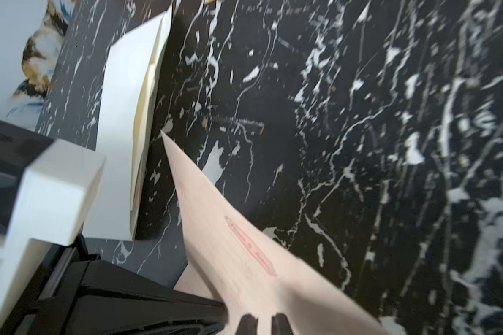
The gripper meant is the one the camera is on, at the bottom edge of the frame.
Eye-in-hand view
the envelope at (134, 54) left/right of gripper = left
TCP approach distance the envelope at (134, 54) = 261 millimeters
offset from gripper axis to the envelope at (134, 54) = 144 millimeters to the left; 52 millimeters up
